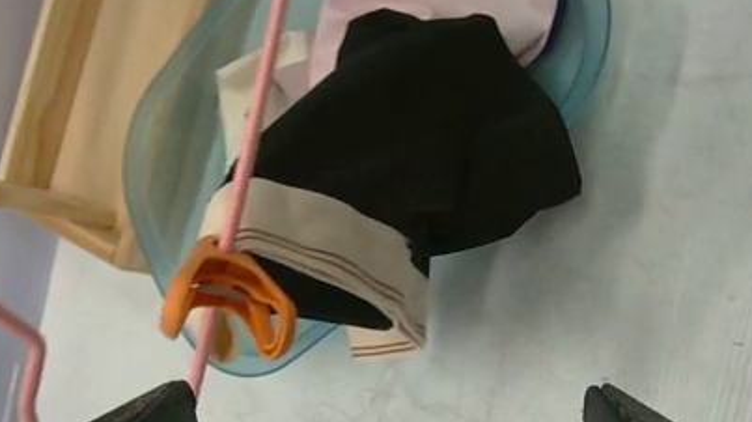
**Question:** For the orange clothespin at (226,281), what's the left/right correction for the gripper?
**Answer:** left by 4.6 cm

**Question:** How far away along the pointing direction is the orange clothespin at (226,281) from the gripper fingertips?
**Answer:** 4.8 cm

